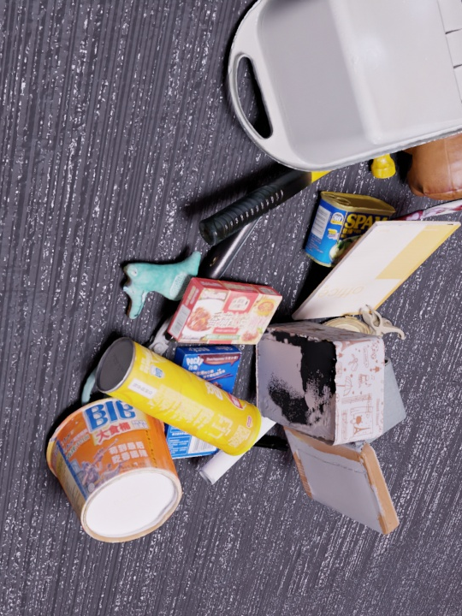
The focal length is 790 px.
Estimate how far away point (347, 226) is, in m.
0.982
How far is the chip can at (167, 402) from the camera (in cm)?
94.7
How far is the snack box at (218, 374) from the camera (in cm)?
102.6
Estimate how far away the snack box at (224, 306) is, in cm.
96.0
